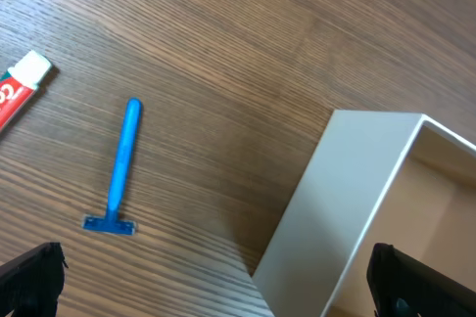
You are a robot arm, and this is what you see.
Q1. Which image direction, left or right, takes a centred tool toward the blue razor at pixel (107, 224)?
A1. Left.

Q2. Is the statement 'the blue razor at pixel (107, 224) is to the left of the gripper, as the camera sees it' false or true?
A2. True.

